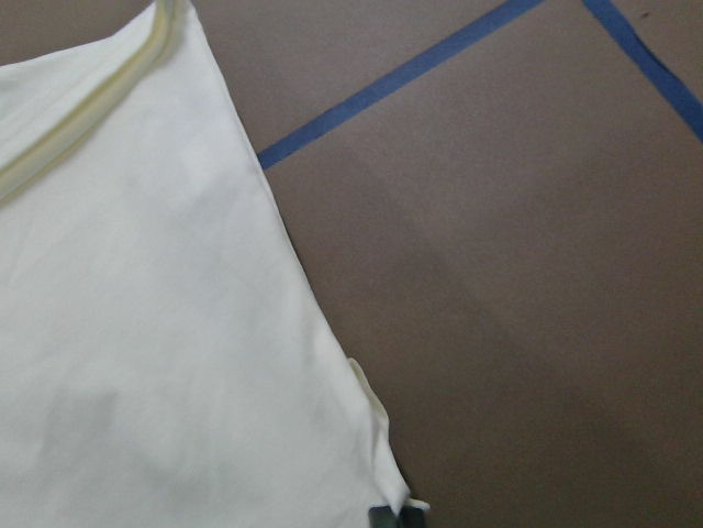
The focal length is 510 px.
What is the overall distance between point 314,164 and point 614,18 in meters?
0.150

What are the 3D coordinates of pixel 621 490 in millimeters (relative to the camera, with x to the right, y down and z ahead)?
(98, 83, 185)

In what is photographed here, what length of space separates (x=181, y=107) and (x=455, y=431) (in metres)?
0.204

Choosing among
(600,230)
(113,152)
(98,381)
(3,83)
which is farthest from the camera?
(3,83)

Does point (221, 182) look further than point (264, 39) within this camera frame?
No

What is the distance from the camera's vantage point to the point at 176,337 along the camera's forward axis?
0.756ft

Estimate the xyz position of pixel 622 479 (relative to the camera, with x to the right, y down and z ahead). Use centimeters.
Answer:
(9.9, 7.9, 18.6)

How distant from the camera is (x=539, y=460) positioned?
7.60 inches

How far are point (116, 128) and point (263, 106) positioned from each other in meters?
0.079

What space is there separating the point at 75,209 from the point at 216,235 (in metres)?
0.081

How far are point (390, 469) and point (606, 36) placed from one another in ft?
0.681

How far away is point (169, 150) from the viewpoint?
10.02 inches

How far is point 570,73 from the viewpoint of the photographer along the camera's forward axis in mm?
225

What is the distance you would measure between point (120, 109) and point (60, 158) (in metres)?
0.041

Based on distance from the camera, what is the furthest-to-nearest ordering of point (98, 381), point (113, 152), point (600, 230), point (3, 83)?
point (3, 83) > point (113, 152) > point (98, 381) > point (600, 230)

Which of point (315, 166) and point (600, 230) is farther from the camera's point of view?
point (315, 166)

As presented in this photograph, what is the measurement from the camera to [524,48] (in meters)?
0.233

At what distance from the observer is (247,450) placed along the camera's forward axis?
0.213 m

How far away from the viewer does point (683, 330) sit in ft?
0.630

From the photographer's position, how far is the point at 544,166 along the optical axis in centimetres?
21.8

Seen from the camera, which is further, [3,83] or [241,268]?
[3,83]

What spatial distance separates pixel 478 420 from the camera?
0.659 ft

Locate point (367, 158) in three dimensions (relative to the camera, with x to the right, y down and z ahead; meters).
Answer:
(0.007, -0.048, 0.237)
